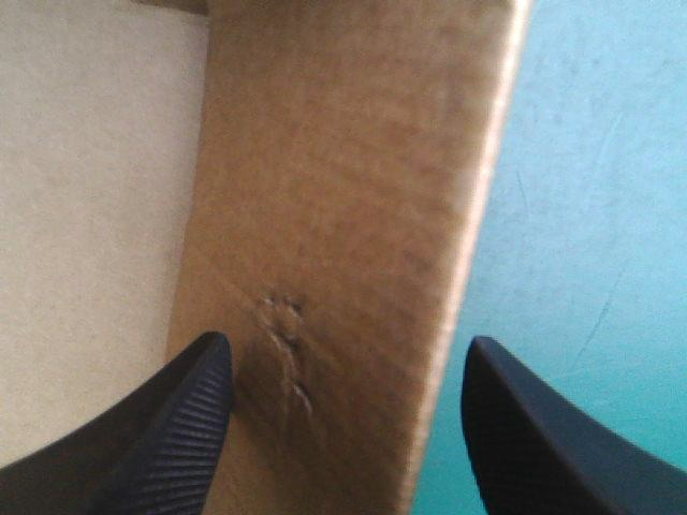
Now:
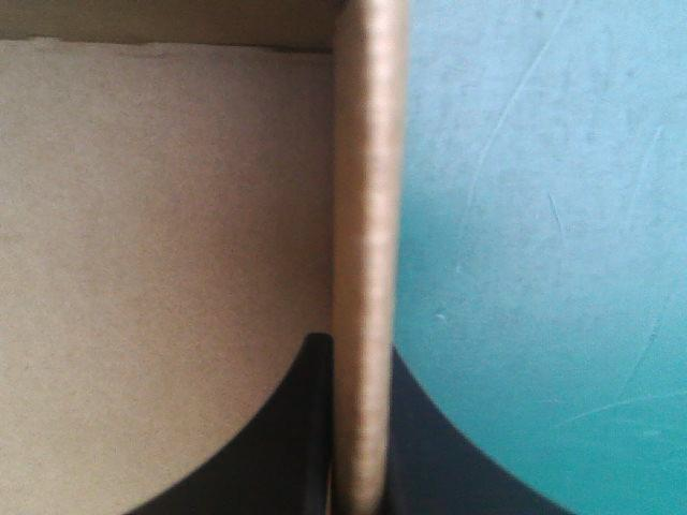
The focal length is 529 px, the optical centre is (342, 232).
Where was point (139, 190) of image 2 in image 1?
[150, 148]
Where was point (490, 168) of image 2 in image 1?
hidden
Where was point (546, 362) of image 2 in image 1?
[510, 329]
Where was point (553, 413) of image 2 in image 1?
hidden
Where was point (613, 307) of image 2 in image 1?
[571, 281]
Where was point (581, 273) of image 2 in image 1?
[544, 248]
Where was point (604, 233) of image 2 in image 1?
[566, 213]
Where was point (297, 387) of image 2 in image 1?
on the gripper
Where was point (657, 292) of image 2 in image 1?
[611, 269]
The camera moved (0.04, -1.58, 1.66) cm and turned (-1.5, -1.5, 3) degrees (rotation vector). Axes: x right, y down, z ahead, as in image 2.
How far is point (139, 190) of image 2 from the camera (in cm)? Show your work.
Match in image 1: (150, 148)
Lens distortion: small
Corrected for the turn = (150, 148) rotated by (1.5, 1.5, -3) degrees = (160, 144)
Parallax in y = 144 − 190 = -46 px
Pixels from centre = 144 − 232 = -88 px
Depth = (focal length × move down − pixels from centre × move ahead) / parallax = (529 × (-1.58) − (-88) × 1.66) / (-46) = (-835.82 − (-146.08)) / (-46) = -689.74 / (-46) = 15.0 cm
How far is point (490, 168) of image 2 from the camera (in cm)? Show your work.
Match in image 1: hidden, so can't triangulate
Depth ≈ 15.8 cm
